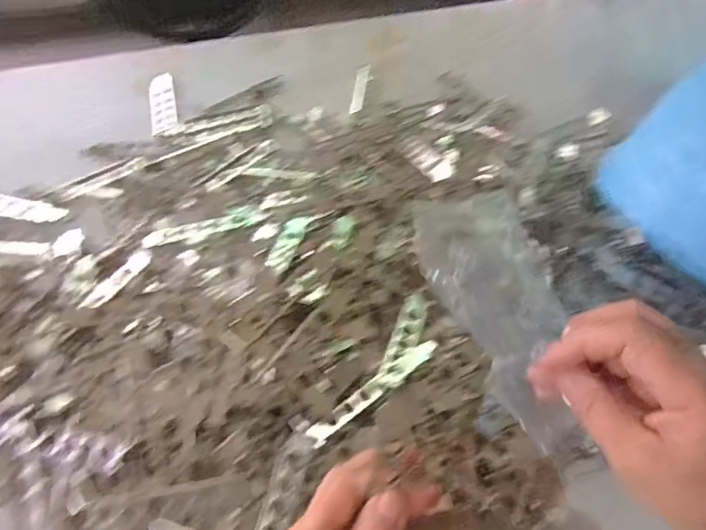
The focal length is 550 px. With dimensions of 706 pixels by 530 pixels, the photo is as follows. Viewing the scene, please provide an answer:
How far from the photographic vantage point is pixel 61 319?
450mm

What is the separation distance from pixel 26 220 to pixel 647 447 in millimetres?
549

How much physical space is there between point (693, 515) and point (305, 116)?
533mm

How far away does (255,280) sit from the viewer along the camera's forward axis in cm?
45.9

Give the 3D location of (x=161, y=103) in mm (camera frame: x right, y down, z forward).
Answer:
(-227, -191, 654)

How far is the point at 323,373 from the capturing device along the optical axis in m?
0.419

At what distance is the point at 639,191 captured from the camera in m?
0.670

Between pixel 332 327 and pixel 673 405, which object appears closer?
pixel 673 405

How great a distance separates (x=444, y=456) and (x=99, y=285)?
1.053ft

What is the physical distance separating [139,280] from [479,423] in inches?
12.23

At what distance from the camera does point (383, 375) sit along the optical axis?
16.60 inches

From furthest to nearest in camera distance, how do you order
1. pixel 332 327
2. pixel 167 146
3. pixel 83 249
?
pixel 167 146 > pixel 83 249 > pixel 332 327

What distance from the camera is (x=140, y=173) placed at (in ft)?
1.877

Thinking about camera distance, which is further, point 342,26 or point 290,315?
point 342,26

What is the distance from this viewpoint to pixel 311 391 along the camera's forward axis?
41.2cm

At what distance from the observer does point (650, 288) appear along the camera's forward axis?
532 millimetres

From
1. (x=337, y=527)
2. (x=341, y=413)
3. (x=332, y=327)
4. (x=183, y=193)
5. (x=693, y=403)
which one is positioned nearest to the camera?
(x=693, y=403)

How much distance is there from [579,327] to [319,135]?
40.4 cm

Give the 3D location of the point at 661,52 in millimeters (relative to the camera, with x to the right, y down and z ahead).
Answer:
(371, -256, 666)

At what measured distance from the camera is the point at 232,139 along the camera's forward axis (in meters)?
0.627

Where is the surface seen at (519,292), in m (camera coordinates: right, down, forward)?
(0.097, 0.016, 0.322)

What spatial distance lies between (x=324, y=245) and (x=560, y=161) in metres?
0.314

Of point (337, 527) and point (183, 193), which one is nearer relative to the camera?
point (337, 527)
